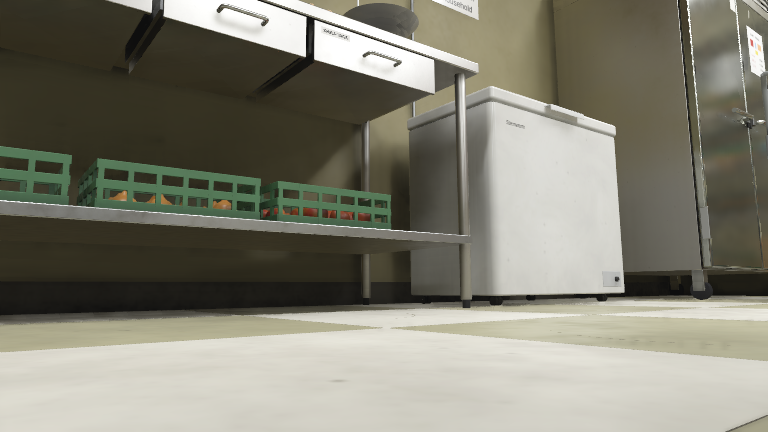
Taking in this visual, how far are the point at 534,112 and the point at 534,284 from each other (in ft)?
2.35

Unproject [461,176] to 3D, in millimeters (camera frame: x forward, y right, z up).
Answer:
(1874, 273, 139)

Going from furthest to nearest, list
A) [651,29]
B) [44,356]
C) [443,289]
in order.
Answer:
[651,29] → [443,289] → [44,356]

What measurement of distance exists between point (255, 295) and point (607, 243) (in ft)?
5.17

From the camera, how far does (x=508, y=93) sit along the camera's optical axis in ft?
6.94

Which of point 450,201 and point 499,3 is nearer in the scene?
point 450,201

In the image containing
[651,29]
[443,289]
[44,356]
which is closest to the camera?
[44,356]

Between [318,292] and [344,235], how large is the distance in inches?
29.94

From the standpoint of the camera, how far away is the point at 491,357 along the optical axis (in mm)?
522

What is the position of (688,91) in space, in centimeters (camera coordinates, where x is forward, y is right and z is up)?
(276.3, 158.1, 64.6)

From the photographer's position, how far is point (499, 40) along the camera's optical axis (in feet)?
10.39

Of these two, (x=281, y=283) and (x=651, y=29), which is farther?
(x=651, y=29)

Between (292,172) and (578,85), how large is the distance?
2007mm

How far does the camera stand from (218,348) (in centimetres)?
62.3

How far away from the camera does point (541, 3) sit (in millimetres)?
3478

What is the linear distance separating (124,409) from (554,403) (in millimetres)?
249

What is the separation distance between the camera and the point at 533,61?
3.35m

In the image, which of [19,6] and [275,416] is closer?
[275,416]

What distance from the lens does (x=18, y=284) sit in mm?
1614

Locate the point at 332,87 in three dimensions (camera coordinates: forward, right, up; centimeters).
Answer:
(172.9, -16.7, 41.7)

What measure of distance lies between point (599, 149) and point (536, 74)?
1047 mm

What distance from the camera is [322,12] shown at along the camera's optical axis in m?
1.54

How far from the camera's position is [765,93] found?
247.1 centimetres
